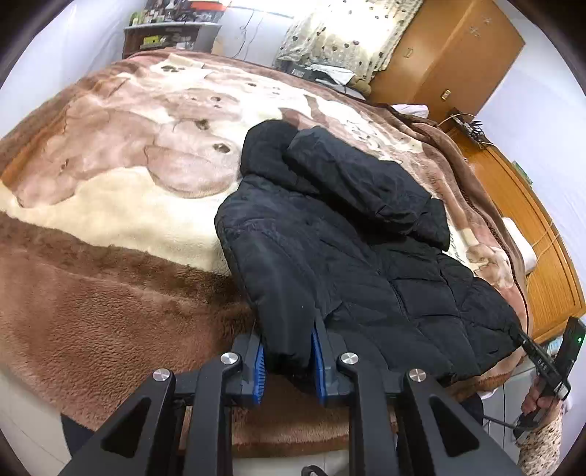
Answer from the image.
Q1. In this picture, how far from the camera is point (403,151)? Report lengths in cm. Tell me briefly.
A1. Seen from the camera, point (403,151) lies at a depth of 85.9 cm.

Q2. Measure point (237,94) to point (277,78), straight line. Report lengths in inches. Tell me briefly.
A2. The straight-line distance between point (237,94) and point (277,78) is 18.1 in.

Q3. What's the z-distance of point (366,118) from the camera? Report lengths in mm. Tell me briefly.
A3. In camera coordinates, point (366,118) has a depth of 958 mm.

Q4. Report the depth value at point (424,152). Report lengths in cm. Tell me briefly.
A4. Point (424,152) is at a depth of 84.7 cm.

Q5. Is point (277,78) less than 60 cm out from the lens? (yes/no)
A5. no

